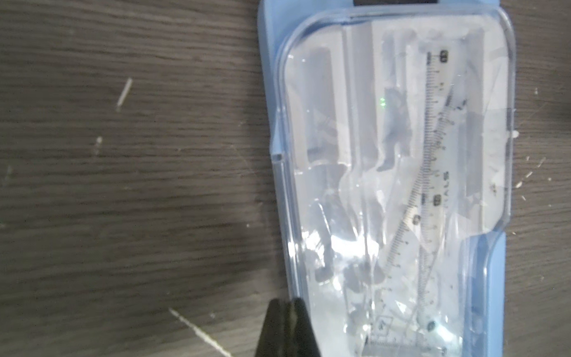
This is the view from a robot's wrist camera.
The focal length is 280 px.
**Question:** Tell me if the straight ruler at (430, 161) is farther away than the spot at (542, 79).
**Answer:** no

**Question:** From where this photo was taken, how far away is the set square at (405, 229)? Reply in plain English.
**Answer:** Looking through the camera, the set square at (405, 229) is about 106 mm away.

**Question:** Which is further off, the spot at (543, 54) or the spot at (318, 115)? Reply in plain English.
**Answer:** Depth comparison of the spot at (543, 54) and the spot at (318, 115): the farther is the spot at (543, 54).

